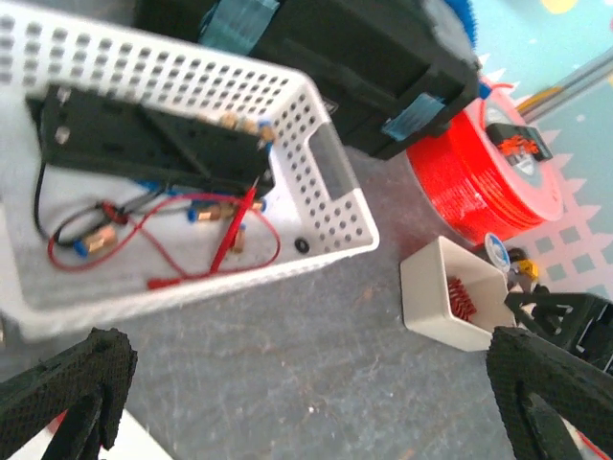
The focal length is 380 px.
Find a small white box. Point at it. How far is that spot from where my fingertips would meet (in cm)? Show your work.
Where the fingertips would meet: at (321, 377), depth: about 9.5 cm
Small white box: at (442, 261), depth: about 45.7 cm
Ahead = object depth - fingertip depth = 45.7 - 9.5 = 36.2 cm
Right of the fingertips: about 14.6 cm
Down from the fingertips: about -1.1 cm
Total distance = sqrt(ahead^2 + right^2 + down^2) = sqrt(36.2^2 + 14.6^2 + (-1.1)^2) = 39.0 cm
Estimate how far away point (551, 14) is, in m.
0.638
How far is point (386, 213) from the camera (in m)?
0.556
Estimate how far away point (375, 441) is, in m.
0.380
